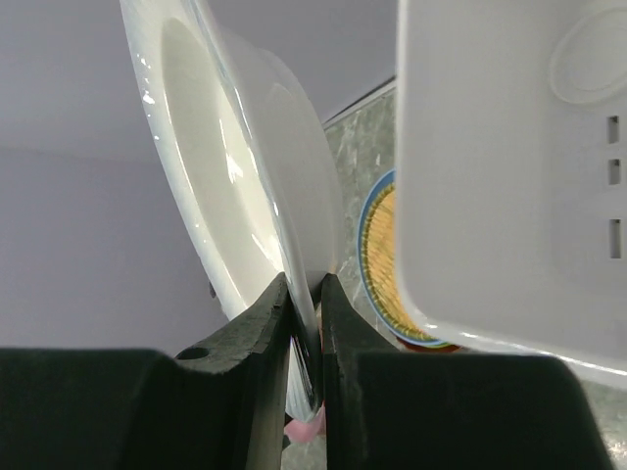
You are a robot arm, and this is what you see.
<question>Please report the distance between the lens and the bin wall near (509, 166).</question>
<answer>The depth is 287 mm.</answer>
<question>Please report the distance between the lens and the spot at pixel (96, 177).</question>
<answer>The depth is 861 mm.</answer>
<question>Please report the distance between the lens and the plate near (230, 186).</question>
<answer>The depth is 241 mm.</answer>
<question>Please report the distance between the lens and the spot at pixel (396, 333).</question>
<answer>The depth is 449 mm.</answer>
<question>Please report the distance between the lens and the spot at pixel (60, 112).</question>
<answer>The depth is 638 mm.</answer>
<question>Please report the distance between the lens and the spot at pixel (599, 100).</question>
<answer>The depth is 269 mm.</answer>
